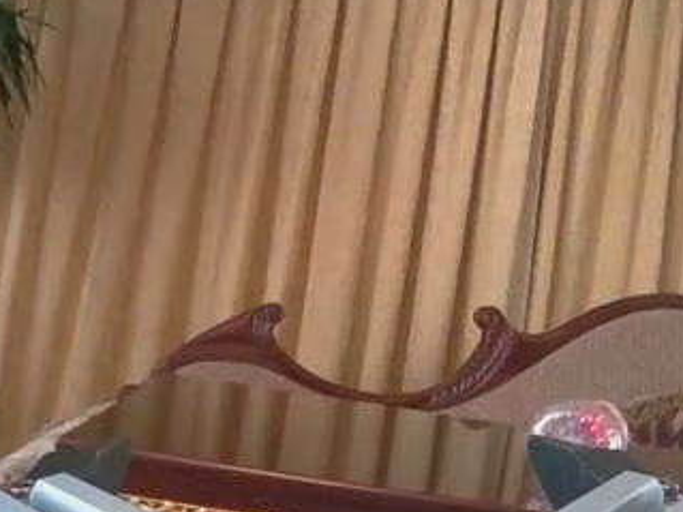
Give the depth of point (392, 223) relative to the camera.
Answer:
about 2.7 meters
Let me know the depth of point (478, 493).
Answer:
about 0.6 meters
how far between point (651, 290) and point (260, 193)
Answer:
about 1.3 meters
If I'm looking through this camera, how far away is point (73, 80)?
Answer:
about 2.7 meters
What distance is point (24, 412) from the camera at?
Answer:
about 2.6 meters
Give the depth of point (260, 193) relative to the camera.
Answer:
about 2.7 meters
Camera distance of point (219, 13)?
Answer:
about 2.7 meters
